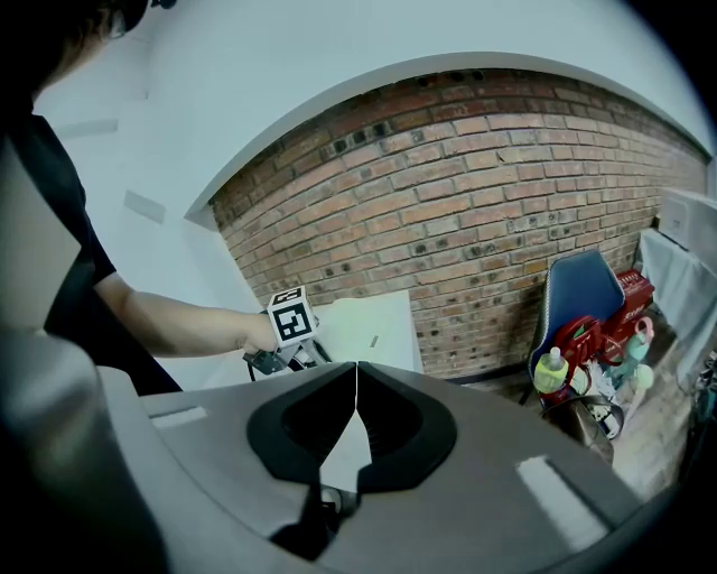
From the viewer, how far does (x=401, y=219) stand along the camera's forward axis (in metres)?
0.536

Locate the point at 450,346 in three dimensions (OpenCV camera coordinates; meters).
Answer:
(0.459, 0.331, 0.755)

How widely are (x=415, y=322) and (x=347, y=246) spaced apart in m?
0.441

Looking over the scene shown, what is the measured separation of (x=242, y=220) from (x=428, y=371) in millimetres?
1262

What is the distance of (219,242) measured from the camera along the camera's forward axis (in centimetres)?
71.3

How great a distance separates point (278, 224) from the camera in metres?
0.634

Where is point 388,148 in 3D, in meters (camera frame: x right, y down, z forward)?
(0.088, -0.408, 0.437)

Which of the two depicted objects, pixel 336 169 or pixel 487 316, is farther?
pixel 487 316

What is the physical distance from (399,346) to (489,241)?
0.474 m

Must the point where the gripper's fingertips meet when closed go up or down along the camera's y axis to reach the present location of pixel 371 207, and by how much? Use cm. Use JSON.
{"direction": "up", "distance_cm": 29.8}

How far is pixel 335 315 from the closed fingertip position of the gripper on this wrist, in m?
0.560

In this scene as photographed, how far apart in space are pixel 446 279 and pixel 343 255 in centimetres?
40.5

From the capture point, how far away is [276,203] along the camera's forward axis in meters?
0.592

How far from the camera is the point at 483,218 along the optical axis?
1.535 feet

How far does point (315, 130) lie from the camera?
441mm

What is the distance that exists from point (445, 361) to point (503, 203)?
2.630 feet

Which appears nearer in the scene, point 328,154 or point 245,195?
point 328,154

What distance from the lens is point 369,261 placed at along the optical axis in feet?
2.069

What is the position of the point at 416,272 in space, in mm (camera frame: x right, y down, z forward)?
(213, -31, 613)

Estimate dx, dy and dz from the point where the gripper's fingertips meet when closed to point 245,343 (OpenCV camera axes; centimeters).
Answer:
(-18.9, 5.5, 14.3)

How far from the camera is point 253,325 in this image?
0.805 ft

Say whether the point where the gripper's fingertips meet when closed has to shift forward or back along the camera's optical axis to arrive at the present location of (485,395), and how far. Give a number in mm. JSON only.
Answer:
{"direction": "back", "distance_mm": 50}

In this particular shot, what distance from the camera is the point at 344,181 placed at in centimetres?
51.2

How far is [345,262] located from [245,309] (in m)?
0.620

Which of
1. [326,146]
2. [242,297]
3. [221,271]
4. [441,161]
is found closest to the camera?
[441,161]

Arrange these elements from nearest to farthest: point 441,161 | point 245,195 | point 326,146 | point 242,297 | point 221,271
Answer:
point 441,161, point 326,146, point 245,195, point 221,271, point 242,297

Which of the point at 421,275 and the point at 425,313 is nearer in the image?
the point at 421,275
